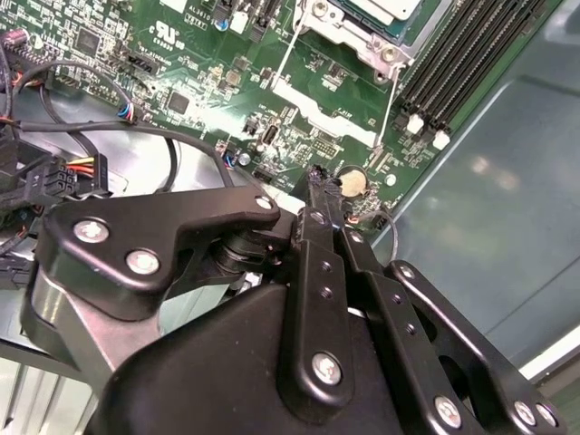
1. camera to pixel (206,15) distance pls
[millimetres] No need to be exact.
Measured from the camera, pixel (206,15) is 196mm away.
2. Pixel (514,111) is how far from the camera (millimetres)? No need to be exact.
Pixel (514,111) sits 193mm from the camera.
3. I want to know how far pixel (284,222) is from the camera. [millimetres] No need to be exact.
The camera sees pixel (284,222) at a depth of 126mm.
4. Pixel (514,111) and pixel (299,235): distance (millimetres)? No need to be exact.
Pixel (514,111) and pixel (299,235) are 159mm apart.
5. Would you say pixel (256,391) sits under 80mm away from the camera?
yes
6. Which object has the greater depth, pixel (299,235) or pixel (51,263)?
Out of pixel (299,235) and pixel (51,263), the one further from the camera is pixel (299,235).
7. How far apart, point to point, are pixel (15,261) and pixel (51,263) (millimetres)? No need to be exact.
Measured in 3D, the distance from pixel (15,261) to pixel (51,263) is 140mm.
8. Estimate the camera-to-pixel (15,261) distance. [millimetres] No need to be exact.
Relative to the camera, pixel (15,261) sits at a depth of 173mm.
